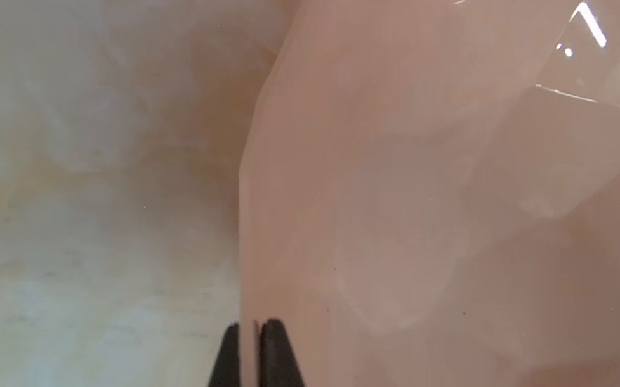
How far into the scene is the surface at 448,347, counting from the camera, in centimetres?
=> 22.3
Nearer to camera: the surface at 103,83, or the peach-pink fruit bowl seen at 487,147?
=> surface at 103,83
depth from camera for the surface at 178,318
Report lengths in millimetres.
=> 148
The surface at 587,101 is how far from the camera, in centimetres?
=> 22.8
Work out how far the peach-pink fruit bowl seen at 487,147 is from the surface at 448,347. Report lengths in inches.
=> 3.6
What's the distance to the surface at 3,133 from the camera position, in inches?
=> 4.2
